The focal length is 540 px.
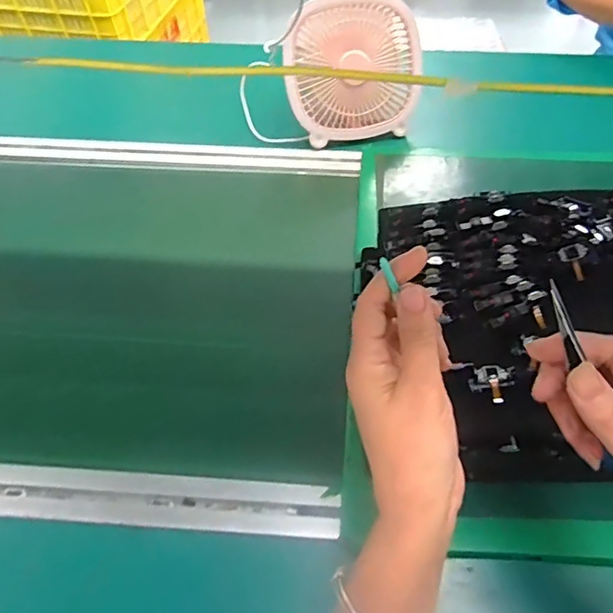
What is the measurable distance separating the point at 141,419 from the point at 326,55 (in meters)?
0.50

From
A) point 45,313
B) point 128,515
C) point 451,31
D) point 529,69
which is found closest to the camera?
point 128,515

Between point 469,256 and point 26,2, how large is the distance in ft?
4.91

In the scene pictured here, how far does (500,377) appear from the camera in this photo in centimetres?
40.5

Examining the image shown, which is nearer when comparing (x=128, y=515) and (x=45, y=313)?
(x=128, y=515)

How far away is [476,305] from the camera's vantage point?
444 millimetres

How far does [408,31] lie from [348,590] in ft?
2.11

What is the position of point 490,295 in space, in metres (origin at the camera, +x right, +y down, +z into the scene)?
(0.158, -0.011, 0.447)

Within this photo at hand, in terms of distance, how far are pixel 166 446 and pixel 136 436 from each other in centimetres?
3.2

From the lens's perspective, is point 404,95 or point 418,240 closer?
point 418,240

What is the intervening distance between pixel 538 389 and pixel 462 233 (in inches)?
9.06

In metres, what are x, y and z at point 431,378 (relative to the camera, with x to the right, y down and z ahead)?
(0.065, 0.035, 0.275)

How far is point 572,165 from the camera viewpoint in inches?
26.59

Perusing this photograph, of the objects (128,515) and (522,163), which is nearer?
(128,515)

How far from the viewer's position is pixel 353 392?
0.962 ft

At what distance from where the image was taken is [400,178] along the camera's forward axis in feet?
2.21

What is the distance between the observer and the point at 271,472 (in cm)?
50.3

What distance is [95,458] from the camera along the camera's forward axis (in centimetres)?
52.7

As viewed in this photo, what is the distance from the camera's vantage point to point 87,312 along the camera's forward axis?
619mm

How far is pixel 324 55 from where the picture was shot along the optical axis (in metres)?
0.68

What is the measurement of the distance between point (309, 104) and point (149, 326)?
14.14 inches

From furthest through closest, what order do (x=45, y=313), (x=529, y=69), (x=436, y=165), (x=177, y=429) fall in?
(x=529, y=69) > (x=436, y=165) > (x=45, y=313) > (x=177, y=429)

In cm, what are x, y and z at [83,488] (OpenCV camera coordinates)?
(-18.9, 15.2, 50.3)
